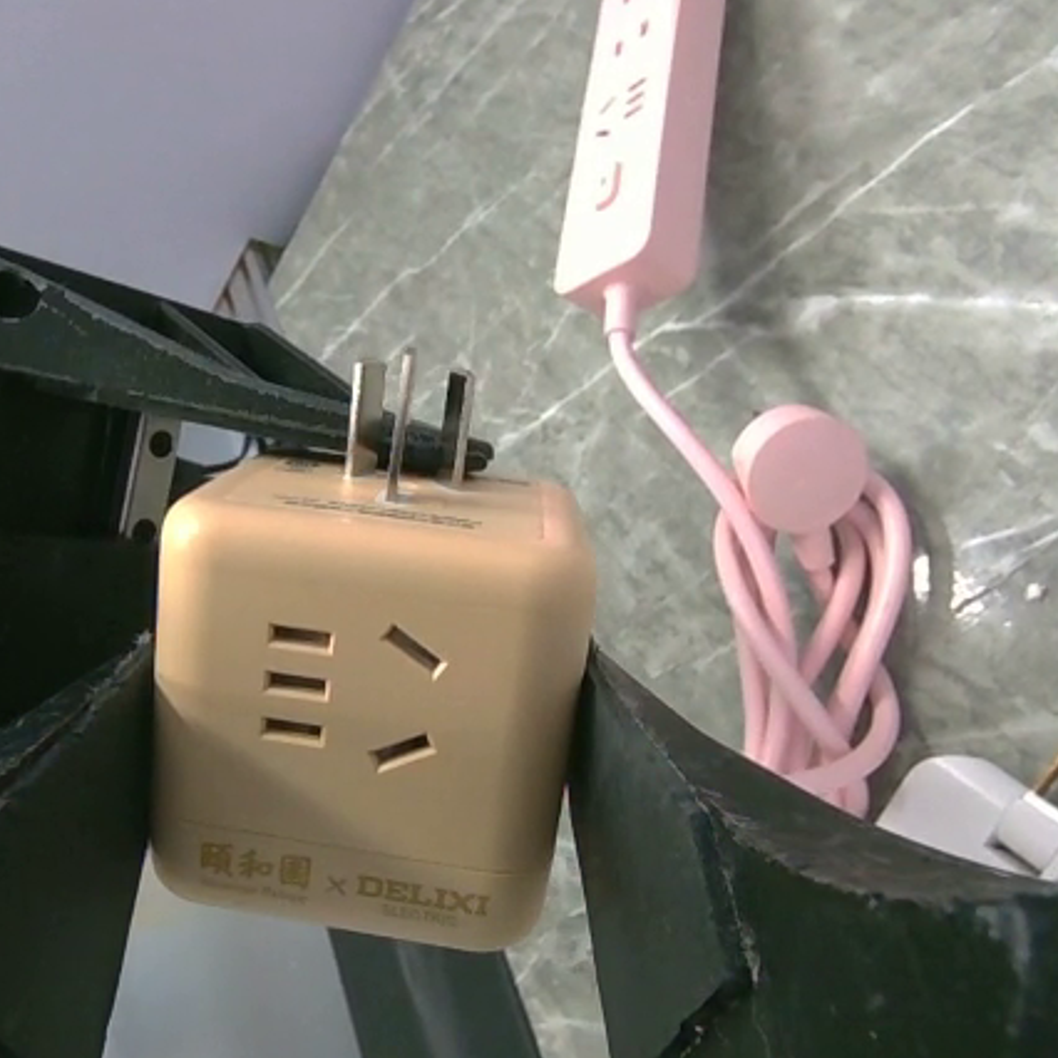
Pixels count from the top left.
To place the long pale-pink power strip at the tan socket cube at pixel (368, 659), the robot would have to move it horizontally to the left in the image.
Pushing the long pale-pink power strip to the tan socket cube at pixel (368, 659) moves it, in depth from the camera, closer
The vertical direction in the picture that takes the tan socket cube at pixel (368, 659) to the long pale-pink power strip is up.
